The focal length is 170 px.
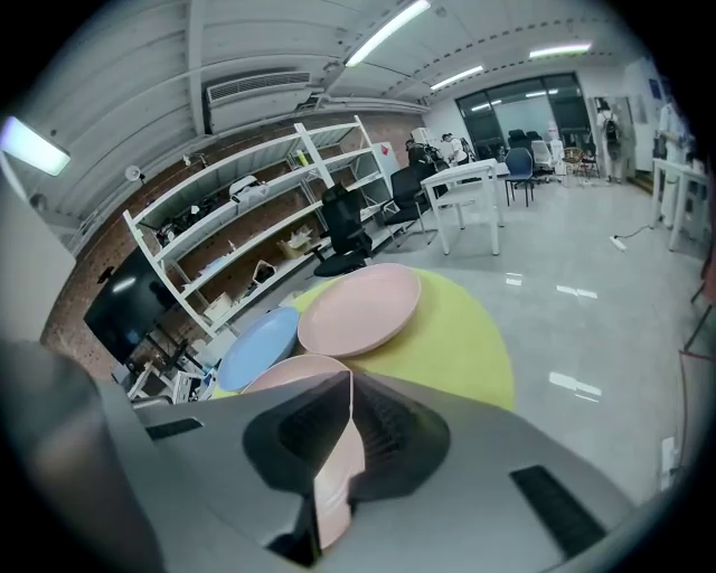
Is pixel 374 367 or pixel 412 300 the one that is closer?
pixel 374 367

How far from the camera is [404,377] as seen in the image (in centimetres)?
18.7

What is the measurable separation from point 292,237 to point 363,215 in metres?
0.996

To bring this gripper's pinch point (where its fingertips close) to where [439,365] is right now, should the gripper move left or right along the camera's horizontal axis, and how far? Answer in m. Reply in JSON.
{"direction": "right", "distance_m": 0.109}

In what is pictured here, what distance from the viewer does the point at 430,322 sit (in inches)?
9.38

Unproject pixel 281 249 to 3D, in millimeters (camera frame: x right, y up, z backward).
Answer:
(-858, 488, -1874)

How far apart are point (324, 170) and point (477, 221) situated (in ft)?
6.711

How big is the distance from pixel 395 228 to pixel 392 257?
76.8 centimetres

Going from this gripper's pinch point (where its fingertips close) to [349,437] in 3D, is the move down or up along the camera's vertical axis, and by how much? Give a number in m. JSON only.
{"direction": "down", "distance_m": 0.102}

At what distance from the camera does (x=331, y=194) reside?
1.635 m

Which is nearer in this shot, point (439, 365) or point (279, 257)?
point (439, 365)

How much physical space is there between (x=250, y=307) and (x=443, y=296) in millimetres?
2364

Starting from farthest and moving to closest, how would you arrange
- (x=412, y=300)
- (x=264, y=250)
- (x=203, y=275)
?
1. (x=264, y=250)
2. (x=203, y=275)
3. (x=412, y=300)

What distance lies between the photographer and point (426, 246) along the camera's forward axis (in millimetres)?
1949

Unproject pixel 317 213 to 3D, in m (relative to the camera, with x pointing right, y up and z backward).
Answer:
(-0.550, 1.146, -2.349)

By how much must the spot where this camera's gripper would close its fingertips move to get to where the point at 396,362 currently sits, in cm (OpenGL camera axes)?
(6.3, -4.1, -10.3)

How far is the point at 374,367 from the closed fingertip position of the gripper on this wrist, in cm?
12.6

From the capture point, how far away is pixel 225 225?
5.571ft

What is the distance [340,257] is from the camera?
1.646 meters

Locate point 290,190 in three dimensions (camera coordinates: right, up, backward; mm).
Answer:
(-906, 1415, -2116)

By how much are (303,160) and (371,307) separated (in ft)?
6.784

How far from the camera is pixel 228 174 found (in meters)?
1.381

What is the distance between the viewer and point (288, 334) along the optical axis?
38.3cm

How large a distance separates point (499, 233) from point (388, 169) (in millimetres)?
1834

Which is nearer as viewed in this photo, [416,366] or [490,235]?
[416,366]

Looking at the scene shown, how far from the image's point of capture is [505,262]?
1.126 m

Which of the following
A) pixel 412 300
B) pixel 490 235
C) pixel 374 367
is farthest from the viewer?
pixel 490 235
